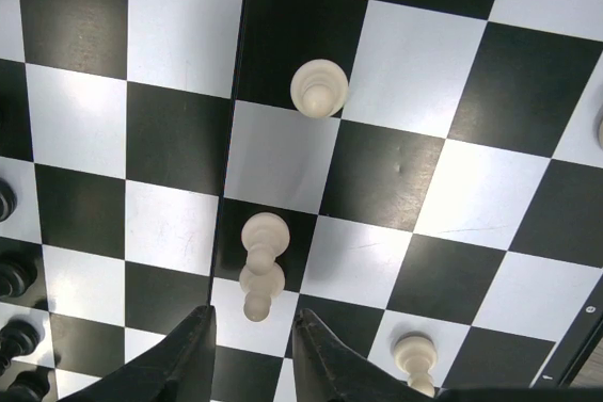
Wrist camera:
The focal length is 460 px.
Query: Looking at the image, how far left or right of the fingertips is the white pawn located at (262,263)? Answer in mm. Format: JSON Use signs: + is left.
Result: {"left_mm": -4}
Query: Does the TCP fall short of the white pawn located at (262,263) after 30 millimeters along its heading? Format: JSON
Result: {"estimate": false}
